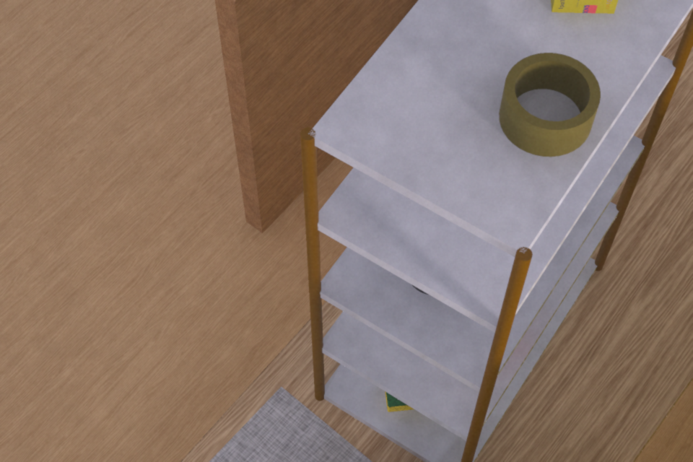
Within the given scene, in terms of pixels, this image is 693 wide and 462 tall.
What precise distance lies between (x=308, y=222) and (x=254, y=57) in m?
1.14

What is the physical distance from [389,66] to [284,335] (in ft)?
5.54

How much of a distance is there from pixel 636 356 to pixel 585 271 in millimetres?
163

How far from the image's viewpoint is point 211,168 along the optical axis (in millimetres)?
3125

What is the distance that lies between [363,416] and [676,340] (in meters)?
0.52

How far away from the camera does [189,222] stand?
304.1cm

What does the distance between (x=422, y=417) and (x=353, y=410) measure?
108mm

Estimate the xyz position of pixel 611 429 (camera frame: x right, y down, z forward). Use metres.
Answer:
(0.410, 0.307, 1.817)

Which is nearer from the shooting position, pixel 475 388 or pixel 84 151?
pixel 475 388

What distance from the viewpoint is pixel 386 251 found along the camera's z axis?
53.16 inches

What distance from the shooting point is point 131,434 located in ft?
9.03

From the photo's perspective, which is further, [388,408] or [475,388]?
[388,408]

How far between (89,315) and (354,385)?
1.25 meters

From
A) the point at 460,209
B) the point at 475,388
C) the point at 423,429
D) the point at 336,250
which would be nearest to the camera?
the point at 460,209

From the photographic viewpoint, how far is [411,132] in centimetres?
121.9

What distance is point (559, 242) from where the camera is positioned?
1.36 meters

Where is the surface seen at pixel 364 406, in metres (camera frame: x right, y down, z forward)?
(0.029, 0.272, 1.819)

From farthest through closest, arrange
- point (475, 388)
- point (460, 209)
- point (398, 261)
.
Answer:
1. point (475, 388)
2. point (398, 261)
3. point (460, 209)

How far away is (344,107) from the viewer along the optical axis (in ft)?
4.05

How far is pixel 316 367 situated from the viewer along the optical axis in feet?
5.67

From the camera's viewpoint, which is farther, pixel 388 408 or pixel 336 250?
pixel 336 250

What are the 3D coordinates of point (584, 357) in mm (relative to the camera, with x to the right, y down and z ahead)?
(381, 203, 1878)

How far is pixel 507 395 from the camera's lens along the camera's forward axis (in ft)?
6.00
